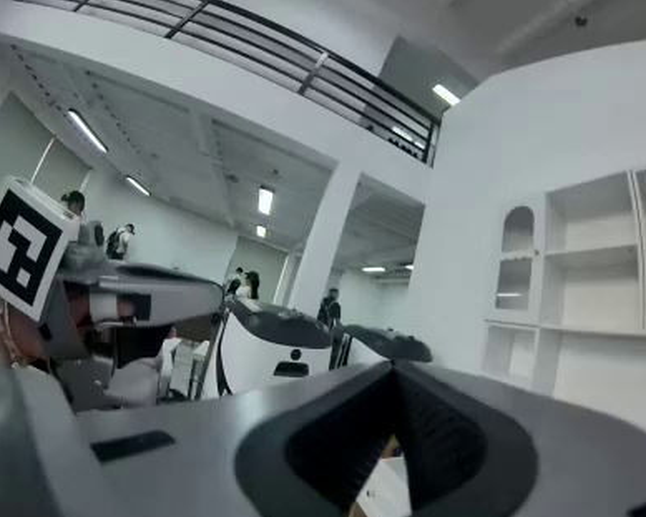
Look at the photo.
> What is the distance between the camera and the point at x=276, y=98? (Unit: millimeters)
approx. 2034 millimeters
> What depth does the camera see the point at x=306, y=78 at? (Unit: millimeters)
approx. 2266 millimeters
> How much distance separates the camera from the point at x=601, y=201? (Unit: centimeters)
approx. 66.8 centimeters
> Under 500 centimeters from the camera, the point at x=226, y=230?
no
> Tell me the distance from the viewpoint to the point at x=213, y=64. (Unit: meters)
approx. 1.885 meters
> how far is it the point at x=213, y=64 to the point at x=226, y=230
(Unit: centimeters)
approx. 556.4 centimeters
